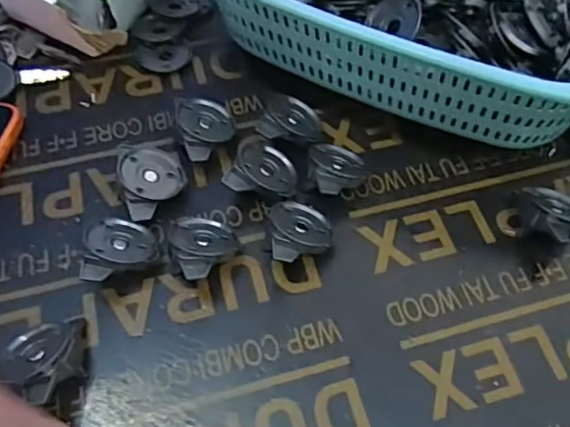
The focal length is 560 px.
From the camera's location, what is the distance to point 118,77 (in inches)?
18.06

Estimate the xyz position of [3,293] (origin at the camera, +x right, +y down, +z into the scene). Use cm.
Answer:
(-17.7, 5.2, 35.8)

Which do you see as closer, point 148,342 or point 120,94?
point 148,342

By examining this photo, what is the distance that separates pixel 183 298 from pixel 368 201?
14.5cm

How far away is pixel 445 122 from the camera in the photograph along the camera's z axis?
394 mm

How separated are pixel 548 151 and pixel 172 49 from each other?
1.006 ft

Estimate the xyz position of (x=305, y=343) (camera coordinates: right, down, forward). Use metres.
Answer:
(0.013, 0.081, 0.335)

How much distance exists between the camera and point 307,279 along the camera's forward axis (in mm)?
359

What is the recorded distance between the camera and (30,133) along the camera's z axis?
429 millimetres

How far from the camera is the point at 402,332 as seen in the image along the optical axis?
0.338 metres

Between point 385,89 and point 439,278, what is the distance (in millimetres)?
137

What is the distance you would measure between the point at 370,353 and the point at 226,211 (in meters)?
0.139

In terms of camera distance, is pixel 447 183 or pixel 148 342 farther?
pixel 447 183

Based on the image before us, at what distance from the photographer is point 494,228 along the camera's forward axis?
14.91 inches

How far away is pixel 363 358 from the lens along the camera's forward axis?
0.329 meters

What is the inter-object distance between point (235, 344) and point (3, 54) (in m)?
0.302

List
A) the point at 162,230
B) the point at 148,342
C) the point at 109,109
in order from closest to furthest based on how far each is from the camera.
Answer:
the point at 148,342
the point at 162,230
the point at 109,109

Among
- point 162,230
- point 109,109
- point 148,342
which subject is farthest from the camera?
point 109,109

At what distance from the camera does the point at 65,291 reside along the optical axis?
0.357 m

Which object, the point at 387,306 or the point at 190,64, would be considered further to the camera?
the point at 190,64

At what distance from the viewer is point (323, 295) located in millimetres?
354

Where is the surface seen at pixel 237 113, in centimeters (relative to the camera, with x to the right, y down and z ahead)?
(-3.5, -7.6, 43.9)

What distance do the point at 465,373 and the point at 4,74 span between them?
394mm
